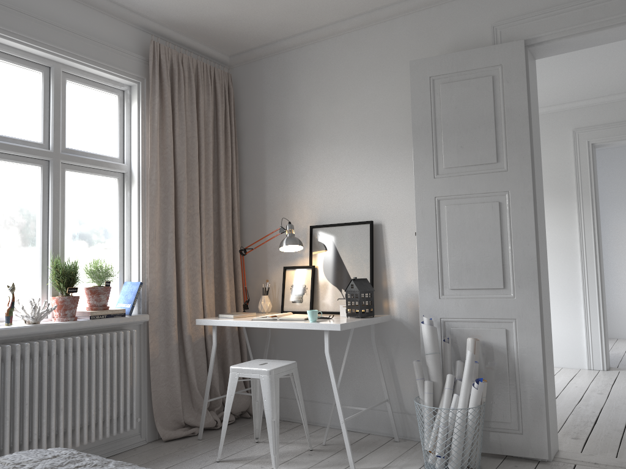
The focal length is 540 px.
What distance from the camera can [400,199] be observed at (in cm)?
351

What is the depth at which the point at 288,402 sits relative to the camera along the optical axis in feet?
12.8

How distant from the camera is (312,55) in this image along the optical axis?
13.0ft

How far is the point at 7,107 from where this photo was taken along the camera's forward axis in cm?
300

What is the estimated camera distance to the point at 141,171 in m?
3.57

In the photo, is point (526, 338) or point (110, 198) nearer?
point (526, 338)

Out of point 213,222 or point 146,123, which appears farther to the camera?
point 213,222

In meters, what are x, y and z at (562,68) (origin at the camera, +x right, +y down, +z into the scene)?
(2.19, -1.44, 4.76)

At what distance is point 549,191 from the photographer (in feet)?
19.2

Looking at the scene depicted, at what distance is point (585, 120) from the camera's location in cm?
569

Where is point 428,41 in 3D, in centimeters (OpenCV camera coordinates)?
(74, -122, 346)

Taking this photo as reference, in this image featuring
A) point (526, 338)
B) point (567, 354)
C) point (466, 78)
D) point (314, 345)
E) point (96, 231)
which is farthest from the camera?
point (567, 354)

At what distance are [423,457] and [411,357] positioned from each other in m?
0.60

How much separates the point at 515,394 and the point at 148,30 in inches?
129

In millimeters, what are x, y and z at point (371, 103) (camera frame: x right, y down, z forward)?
(395, -873, 3664)

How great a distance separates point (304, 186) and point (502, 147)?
1.43 metres

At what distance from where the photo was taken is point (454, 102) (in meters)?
3.22

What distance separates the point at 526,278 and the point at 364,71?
174 centimetres

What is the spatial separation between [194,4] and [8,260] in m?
1.92

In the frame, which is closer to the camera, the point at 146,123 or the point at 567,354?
the point at 146,123

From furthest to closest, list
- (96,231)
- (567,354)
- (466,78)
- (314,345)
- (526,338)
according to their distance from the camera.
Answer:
(567,354)
(314,345)
(96,231)
(466,78)
(526,338)

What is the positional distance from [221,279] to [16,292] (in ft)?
4.51

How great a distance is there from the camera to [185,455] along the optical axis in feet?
10.5
